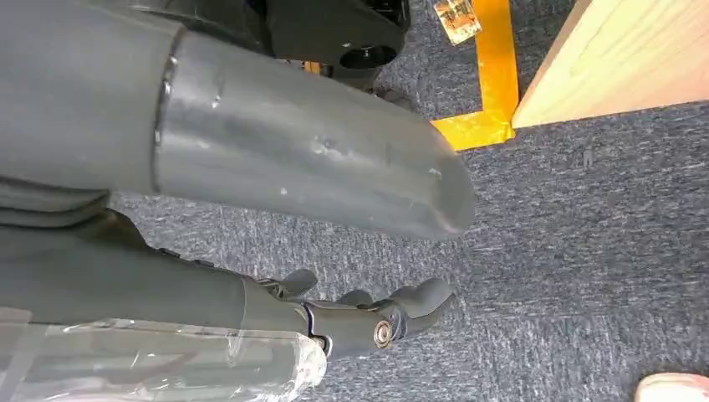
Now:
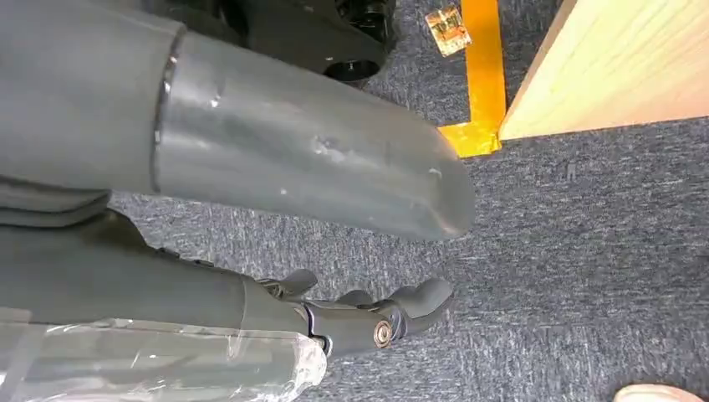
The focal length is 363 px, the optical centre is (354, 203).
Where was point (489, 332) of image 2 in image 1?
[506, 324]
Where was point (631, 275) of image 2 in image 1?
[652, 262]
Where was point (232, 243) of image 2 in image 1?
[244, 240]
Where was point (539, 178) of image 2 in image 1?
[555, 166]
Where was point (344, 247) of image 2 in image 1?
[357, 241]
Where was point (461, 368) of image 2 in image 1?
[479, 361]
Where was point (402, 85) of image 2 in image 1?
[411, 76]
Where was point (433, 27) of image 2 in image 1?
[442, 15]
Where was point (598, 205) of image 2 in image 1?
[616, 192]
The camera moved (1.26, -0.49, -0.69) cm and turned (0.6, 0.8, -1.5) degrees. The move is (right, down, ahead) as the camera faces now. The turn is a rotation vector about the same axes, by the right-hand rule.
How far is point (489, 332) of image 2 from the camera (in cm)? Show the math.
Same point in image 1: (506, 324)
Lens distortion: small
Corrected for the turn = (506, 324) rotated by (-0.6, -0.8, 1.5) degrees = (497, 331)
Shift in x = 497 - 489 = 8 px, too small to triangulate
Depth by eye ~ 62.3 cm
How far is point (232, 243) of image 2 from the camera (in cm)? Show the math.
Same point in image 1: (244, 240)
Lens distortion: small
Corrected for the turn = (244, 240) rotated by (-0.6, -0.8, 1.5) degrees = (237, 241)
Shift in x = 237 - 232 = 5 px, too small to triangulate
Depth by eye ~ 76.0 cm
